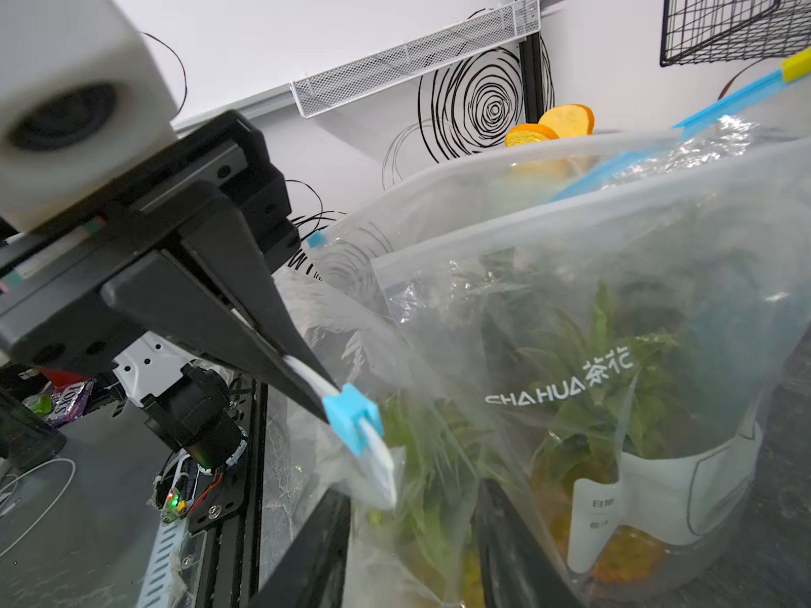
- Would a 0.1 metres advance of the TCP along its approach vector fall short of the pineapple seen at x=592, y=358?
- no
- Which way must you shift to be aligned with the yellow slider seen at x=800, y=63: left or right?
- right
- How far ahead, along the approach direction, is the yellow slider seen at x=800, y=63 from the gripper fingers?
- approx. 0.16 metres
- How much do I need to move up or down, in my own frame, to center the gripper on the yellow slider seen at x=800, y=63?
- 0.11 metres up
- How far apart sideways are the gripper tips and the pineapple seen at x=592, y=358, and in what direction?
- 0.08 metres to the right
